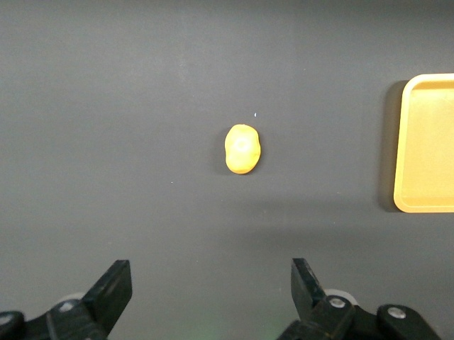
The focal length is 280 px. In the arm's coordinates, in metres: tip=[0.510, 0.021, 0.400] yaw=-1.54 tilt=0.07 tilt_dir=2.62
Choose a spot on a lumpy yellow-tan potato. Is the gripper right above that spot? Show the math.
Lumpy yellow-tan potato: pixel (243, 150)
Where the gripper would land: (231, 174)
Gap right in the image ≈ 0.024 m
Gap up in the image ≈ 0.052 m
Image right, in the arm's axes = (cos(yaw), sin(yaw)) = (cos(-1.54), sin(-1.54)) = (0.031, -1.000)
Image up, in the arm's axes = (-sin(yaw), cos(yaw)) = (1.000, 0.031)
Move = gap right × image right + gap up × image up = 0.024 × (0.031, -1.000) + 0.052 × (1.000, 0.031) = (0.053, -0.022) m
Goal = tip + move = (0.510, 0.021) + (0.053, -0.022) = (0.563, -0.001) m
Length of the move = √(0.053² + (-0.022)²) = 0.057 m
Lined up (within 0.02 m)? 0.057 ≥ 0.02, so no
